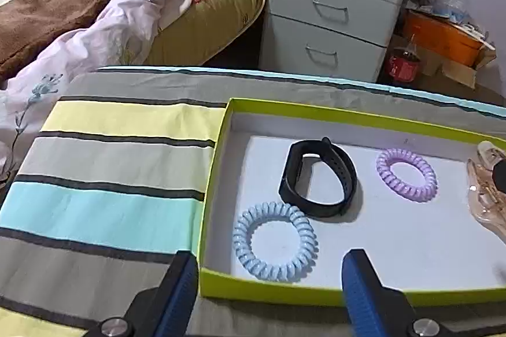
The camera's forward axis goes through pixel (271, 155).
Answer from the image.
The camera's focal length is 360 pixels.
**Can you work out the 3D position of the black wristband relative to the camera? Please use x forward, y right, z down and give the numbers in cm.**
(27.3, 4.8, -1.0)

